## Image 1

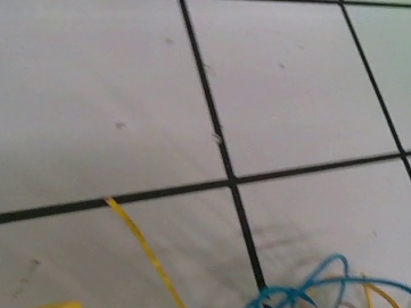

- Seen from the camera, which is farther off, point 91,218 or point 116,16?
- Looks like point 116,16.
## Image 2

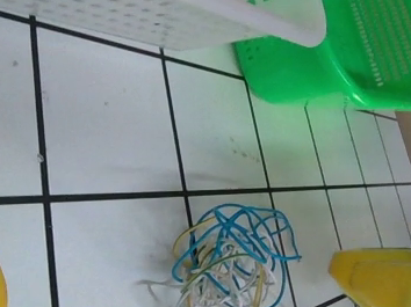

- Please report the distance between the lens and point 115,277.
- 0.252 m from the camera.
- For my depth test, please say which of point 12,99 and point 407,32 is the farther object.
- Point 407,32 is the farther one.
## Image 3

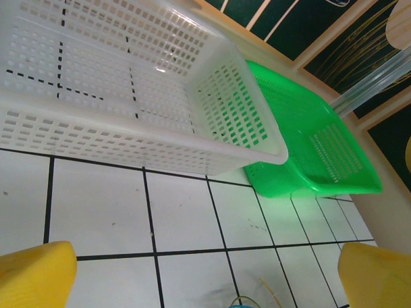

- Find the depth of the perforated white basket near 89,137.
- Maybe 0.221 m.
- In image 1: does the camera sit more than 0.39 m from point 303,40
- No
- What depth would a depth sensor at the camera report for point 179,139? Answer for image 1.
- The camera is 0.194 m from point 179,139.
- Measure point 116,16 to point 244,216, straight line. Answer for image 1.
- It comes to 0.107 m.
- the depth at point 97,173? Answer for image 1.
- The depth is 0.179 m.
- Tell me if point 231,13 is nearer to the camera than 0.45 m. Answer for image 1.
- Yes
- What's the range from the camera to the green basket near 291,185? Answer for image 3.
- Maybe 0.382 m.
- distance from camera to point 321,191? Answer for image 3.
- 0.367 m.
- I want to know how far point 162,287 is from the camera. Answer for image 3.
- 0.253 m.
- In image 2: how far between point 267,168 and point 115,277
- Straight line: 0.179 m.
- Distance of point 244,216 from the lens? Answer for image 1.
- That's 0.188 m.
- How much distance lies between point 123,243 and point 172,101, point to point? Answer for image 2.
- About 0.109 m.
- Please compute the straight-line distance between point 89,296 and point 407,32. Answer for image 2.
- I'd say 0.547 m.
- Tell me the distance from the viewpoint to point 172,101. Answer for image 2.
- Estimated at 0.324 m.
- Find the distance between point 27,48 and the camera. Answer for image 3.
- It's about 0.307 m away.
